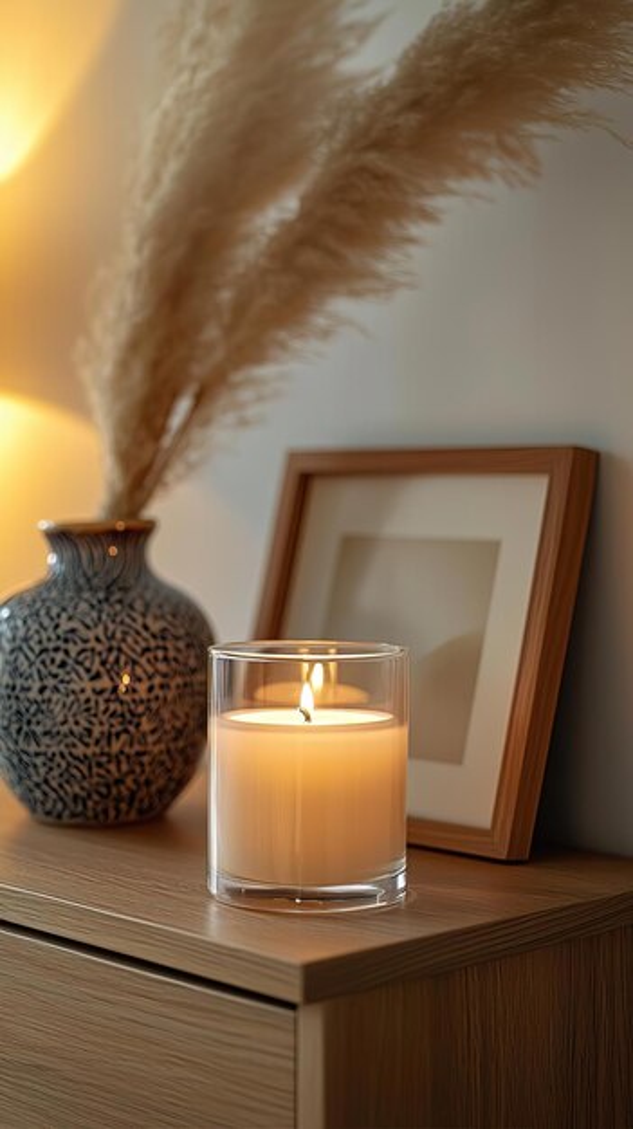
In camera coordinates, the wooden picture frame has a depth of 1019 mm.
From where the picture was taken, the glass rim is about 968 mm away.
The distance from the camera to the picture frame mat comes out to 1033 mm.
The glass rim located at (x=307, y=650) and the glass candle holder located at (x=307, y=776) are 72 mm apart.
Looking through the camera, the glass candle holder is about 913 mm away.
